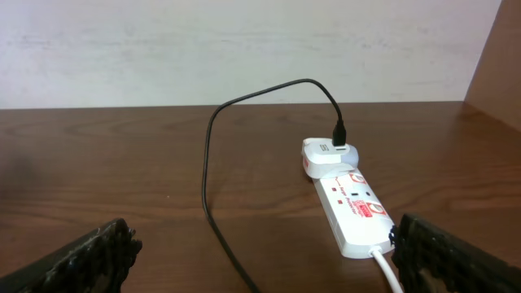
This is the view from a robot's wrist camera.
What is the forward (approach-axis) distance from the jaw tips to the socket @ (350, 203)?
About 17.6 centimetres.
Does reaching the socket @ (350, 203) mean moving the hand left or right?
Right.
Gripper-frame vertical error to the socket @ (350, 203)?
11.5 centimetres down.
